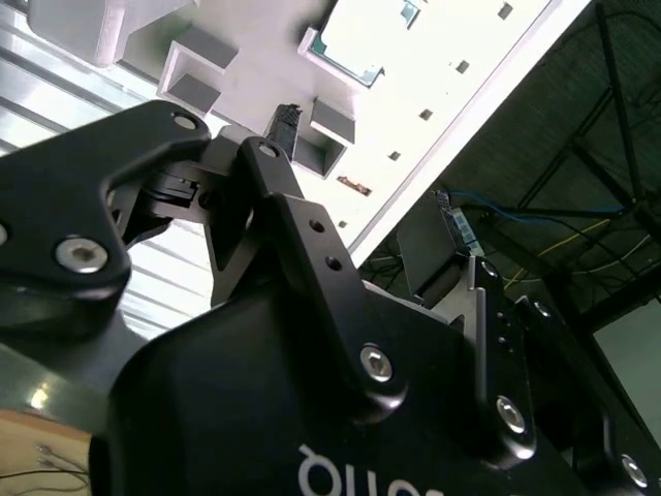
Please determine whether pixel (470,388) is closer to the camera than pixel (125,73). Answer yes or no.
yes
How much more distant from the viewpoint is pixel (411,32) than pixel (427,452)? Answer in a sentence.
Subtracting the depth of pixel (427,452) from that of pixel (411,32) gives 196 mm.
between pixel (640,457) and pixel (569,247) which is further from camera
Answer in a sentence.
As for pixel (640,457) and pixel (569,247), the farther away is pixel (569,247).
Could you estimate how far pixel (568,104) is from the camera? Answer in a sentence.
Along the camera's viewing axis, pixel (568,104) is 1092 mm out.
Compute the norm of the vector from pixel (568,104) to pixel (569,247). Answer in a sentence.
Between pixel (568,104) and pixel (569,247), the distance is 512 mm.
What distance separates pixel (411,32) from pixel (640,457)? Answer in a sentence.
A straight line from pixel (411,32) to pixel (640,457) would be 256 mm long.
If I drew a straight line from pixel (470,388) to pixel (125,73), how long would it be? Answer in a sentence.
The Euclidean distance from pixel (470,388) to pixel (125,73) measures 317 mm.
